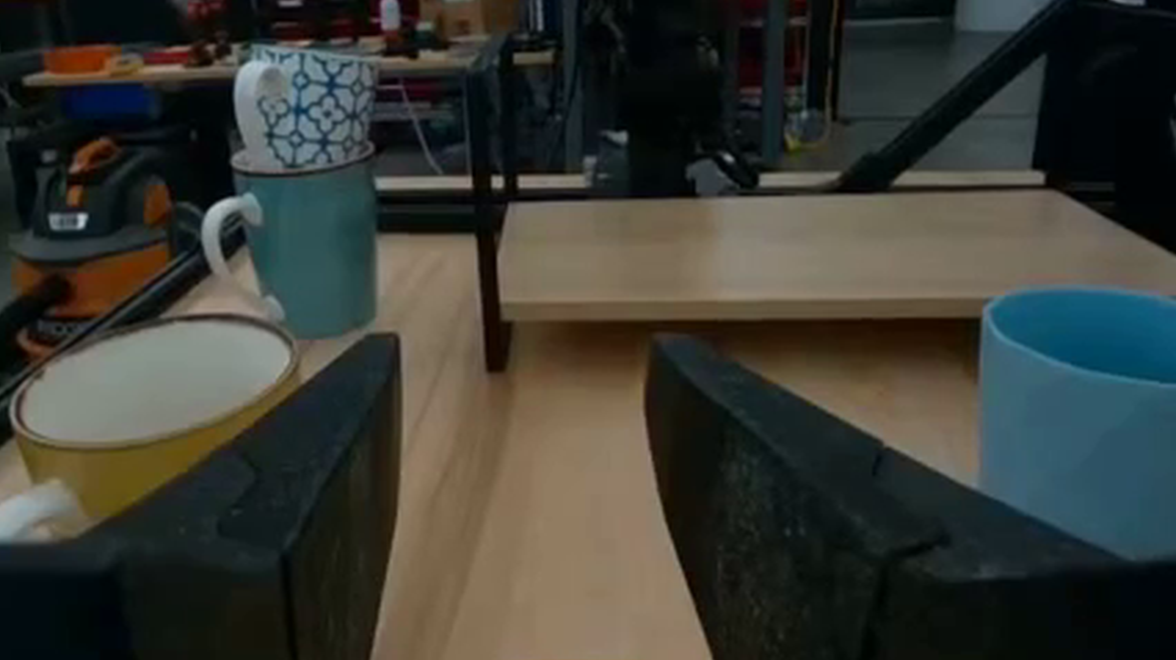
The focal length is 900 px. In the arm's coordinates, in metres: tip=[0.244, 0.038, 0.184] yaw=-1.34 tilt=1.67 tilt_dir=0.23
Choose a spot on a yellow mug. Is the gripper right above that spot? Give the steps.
Yellow mug: at (136, 401)
Where the gripper would land: below the image
Offset right in the image ≈ -0.119 m
Offset up in the image ≈ 0.163 m
Image right, in the arm's axes = (cos(yaw), sin(yaw)) = (cos(-1.34), sin(-1.34)) = (0.229, -0.973)
Image up, in the arm's axes = (-sin(yaw), cos(yaw)) = (0.973, 0.229)
Move = offset right × image right + offset up × image up = -0.119 × (0.229, -0.973) + 0.163 × (0.973, 0.229) = (0.131, 0.153) m
New position = tip + move = (0.244, 0.038) + (0.131, 0.153) = (0.375, 0.191) m
Length of the move = √(0.131² + 0.153²) = 0.201 m
Lined up (within 0.02 m)? 0.201 ≥ 0.02, so no
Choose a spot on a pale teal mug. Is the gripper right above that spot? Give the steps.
Pale teal mug: at (1111, 385)
Where the gripper would land: below the image
Offset right in the image ≈ 0.206 m
Offset up in the image ≈ 0.179 m
Image right, in the arm's axes = (cos(yaw), sin(yaw)) = (cos(-1.34), sin(-1.34)) = (0.229, -0.973)
Image up, in the arm's axes = (-sin(yaw), cos(yaw)) = (0.973, 0.229)
Move = offset right × image right + offset up × image up = 0.206 × (0.229, -0.973) + 0.179 × (0.973, 0.229) = (0.221, -0.159) m
New position = tip + move = (0.244, 0.038) + (0.221, -0.159) = (0.465, -0.121) m
Length of the move = √(0.221² + (-0.159)²) = 0.272 m
Lined up (within 0.02 m)? 0.272 ≥ 0.02, so no
